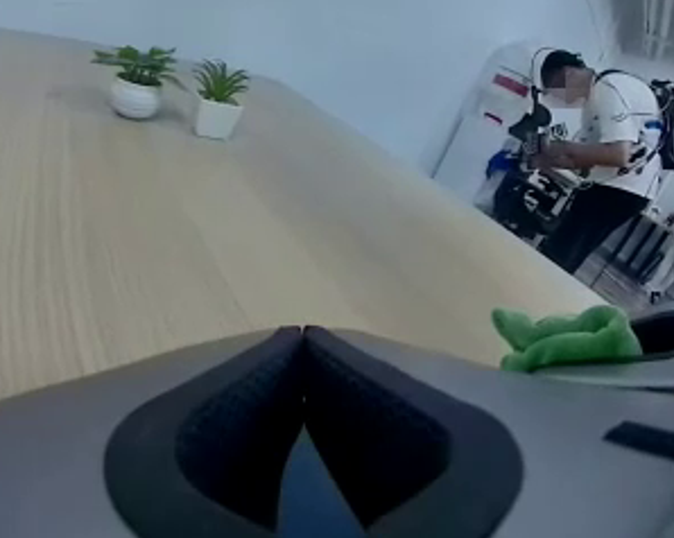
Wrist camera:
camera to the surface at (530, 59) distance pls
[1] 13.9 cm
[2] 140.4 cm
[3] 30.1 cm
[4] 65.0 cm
2
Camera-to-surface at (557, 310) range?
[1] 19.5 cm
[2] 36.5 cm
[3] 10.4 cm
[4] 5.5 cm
2
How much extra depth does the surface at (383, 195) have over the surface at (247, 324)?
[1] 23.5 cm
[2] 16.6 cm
1
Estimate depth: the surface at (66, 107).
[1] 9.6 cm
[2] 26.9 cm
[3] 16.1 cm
2
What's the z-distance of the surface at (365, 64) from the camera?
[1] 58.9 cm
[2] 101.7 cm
2
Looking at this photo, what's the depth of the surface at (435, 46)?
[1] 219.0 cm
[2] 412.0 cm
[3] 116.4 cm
3
